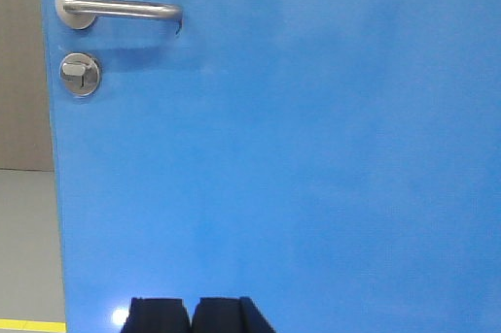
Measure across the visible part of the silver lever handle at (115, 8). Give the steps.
True size: about 15.0 cm
Endpoints: (56, 8), (181, 8)
Size in pixels = 181 - 56 = 125 px
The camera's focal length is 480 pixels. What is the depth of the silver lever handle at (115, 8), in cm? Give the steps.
Depth = focal length * true size / size in pixels = 480 * 15.0 / 125 = 57.6 cm
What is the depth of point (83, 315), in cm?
75.2
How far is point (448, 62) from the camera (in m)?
0.56
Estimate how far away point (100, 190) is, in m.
0.67
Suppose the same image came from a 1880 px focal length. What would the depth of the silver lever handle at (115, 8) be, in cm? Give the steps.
Depth = focal length * true size / size in pixels = 1880 * 15.0 / 125 = 225.6 cm
